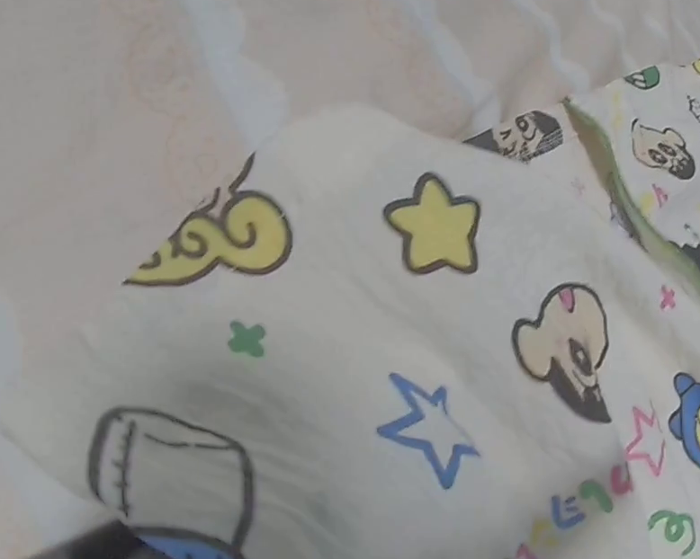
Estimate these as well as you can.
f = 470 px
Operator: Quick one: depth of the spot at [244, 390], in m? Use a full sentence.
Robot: Relative to the camera, the spot at [244, 390] sits at a depth of 0.104 meters.
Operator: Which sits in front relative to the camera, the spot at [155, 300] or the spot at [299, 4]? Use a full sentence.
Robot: Of the spot at [155, 300] and the spot at [299, 4], nearest the camera position is the spot at [155, 300].
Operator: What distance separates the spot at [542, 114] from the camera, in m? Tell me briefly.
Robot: The camera depth at the spot at [542, 114] is 0.166 meters.
